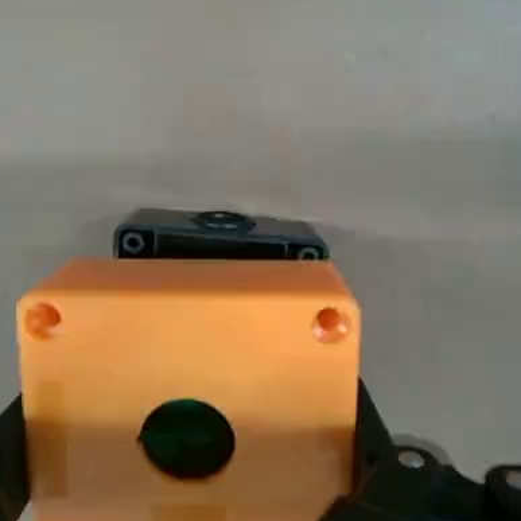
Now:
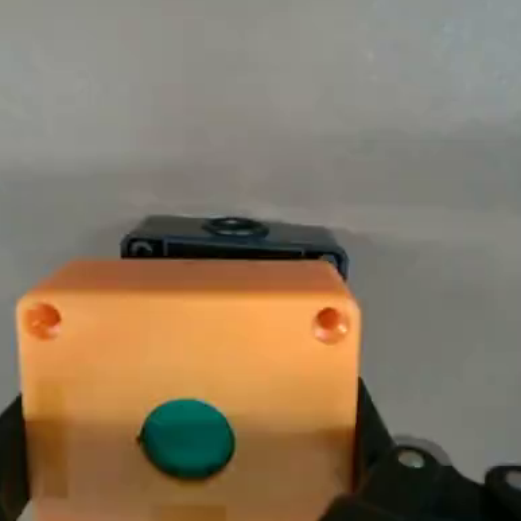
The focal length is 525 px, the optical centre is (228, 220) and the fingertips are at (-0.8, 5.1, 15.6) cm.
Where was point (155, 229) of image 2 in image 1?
[145, 221]
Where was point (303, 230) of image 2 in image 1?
[288, 224]
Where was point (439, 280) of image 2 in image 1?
[421, 275]
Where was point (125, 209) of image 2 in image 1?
[116, 202]
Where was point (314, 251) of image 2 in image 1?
[297, 243]
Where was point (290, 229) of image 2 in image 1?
[276, 223]
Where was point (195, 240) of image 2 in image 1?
[185, 232]
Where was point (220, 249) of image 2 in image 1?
[209, 241]
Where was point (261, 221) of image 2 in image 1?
[249, 215]
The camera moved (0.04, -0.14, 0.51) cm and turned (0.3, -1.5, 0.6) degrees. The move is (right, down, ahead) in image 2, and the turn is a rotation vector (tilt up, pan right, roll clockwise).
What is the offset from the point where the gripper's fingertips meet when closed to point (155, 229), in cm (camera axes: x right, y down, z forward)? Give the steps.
In image 1: (145, 221)
Lens distortion: small
Corrected for the turn = (145, 221) rotated by (-0.3, 1.5, -0.6) degrees = (159, 225)
Shift in x = 159 - 155 = 4 px, too small to triangulate
Estimated depth ≈ 16.8 cm
Right of the camera = (x - centre x) · depth / focal length = (155 - 228) · 16.8 / 525 = -2.3 cm
Down from the camera = (y - centre y) · depth / focal length = (229 - 220) · 16.8 / 525 = 0.3 cm
From the fingertips = (right, down, depth) - fingertips = (-2.3, 0.3, 16.8) - (-0.8, 5.1, 15.6) = (-1.5, -4.8, 1.2) cm
Would closing now pinch that exact spot? no
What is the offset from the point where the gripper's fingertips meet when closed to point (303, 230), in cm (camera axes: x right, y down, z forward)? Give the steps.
In image 1: (288, 224)
Lens distortion: small
Corrected for the turn = (288, 224) rotated by (-0.3, 1.5, -0.6) degrees = (302, 226)
Shift in y = 226 - 230 = -4 px, too small to triangulate
Estimated depth ≈ 18.0 cm
Right of the camera = (x - centre x) · depth / focal length = (303 - 228) · 18.0 / 525 = 2.6 cm
Down from the camera = (y - centre y) · depth / focal length = (230 - 220) · 18.0 / 525 = 0.3 cm
From the fingertips = (right, down, depth) - fingertips = (2.6, 0.3, 18.0) - (-0.8, 5.1, 15.6) = (3.4, -4.8, 2.4) cm
Would closing now pinch that exact spot? no
